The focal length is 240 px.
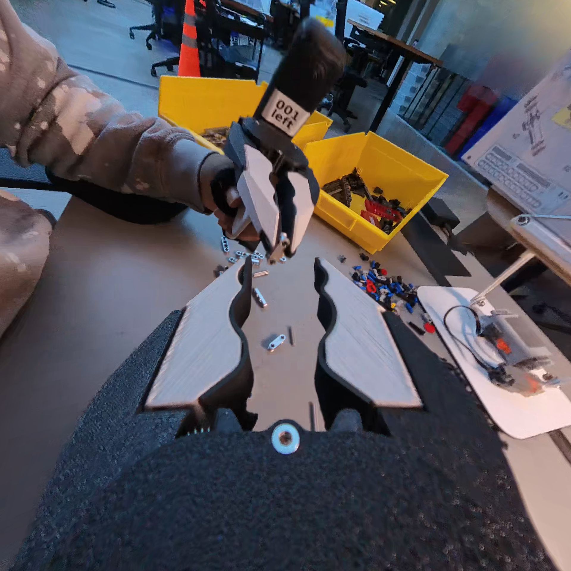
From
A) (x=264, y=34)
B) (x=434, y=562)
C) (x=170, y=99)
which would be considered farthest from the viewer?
(x=264, y=34)

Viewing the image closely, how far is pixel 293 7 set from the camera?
461.9 centimetres

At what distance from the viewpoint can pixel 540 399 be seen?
1.078ft

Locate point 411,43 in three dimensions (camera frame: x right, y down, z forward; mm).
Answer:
(2445, -4691, 4650)

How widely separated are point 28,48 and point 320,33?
0.951 feet

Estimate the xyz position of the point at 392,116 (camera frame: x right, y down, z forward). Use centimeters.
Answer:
(218.7, -346.5, 490.2)

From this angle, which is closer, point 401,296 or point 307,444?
point 307,444

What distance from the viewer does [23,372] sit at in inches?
7.57

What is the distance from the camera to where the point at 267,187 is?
17.7cm

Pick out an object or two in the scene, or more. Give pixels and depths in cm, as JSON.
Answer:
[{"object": "motor", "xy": [500, 349], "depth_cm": 34.3}, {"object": "small beam", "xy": [279, 247], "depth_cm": 15.8}]

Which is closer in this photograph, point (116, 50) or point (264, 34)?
point (264, 34)

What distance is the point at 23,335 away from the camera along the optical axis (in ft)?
0.682

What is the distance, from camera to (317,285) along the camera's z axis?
13.3cm

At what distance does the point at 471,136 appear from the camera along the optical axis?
158.60 inches

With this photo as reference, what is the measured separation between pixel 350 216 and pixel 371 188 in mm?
277

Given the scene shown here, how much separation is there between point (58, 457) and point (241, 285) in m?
0.193

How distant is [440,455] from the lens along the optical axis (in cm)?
5.3

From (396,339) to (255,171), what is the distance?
15.5 centimetres
